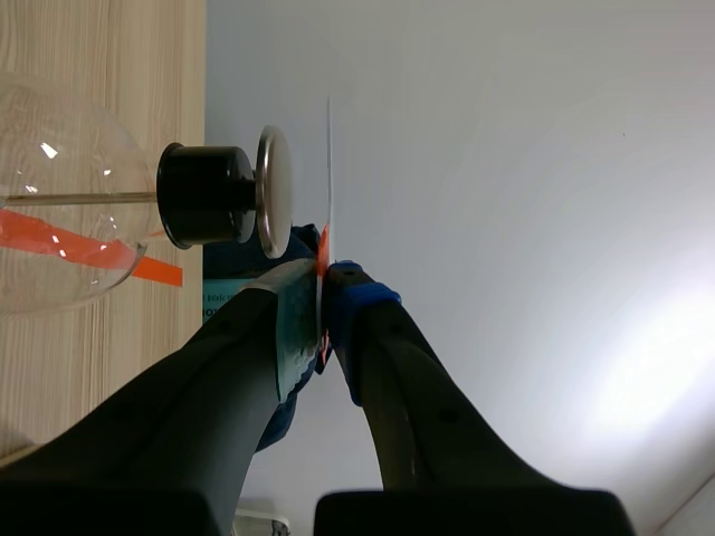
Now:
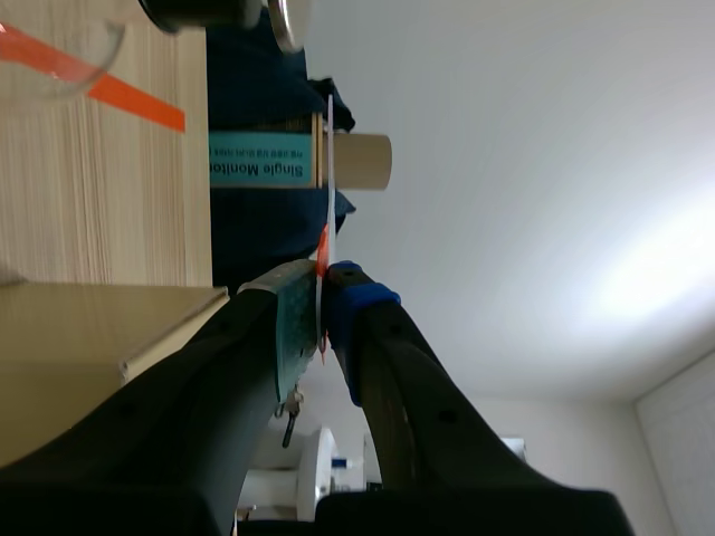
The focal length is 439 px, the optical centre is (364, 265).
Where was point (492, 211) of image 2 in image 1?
[475, 331]
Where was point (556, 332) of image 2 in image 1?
[560, 451]
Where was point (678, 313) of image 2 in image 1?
[679, 421]
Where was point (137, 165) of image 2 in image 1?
[139, 321]
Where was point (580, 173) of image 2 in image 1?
[552, 290]
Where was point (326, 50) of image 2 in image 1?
[309, 198]
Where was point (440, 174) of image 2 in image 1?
[422, 300]
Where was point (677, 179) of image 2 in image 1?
[643, 289]
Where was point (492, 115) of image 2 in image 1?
[463, 244]
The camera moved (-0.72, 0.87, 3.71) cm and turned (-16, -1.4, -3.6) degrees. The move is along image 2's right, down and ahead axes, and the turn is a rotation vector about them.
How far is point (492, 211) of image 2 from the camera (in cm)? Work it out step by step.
Match in image 1: (475, 331)
Lens distortion: small
Corrected for the turn = (475, 331) rotated by (16, 1.4, 3.6) degrees = (485, 215)
Shift in x = 485 - 492 = -7 px, too small to triangulate
Estimated depth: about 125.6 cm
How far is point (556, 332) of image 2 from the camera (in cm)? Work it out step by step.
Match in image 1: (560, 451)
Lens distortion: small
Corrected for the turn = (560, 451) rotated by (16, 1.4, 3.6) degrees = (550, 331)
Shift in x = 550 - 556 = -6 px, too small to triangulate
Estimated depth: about 179.4 cm
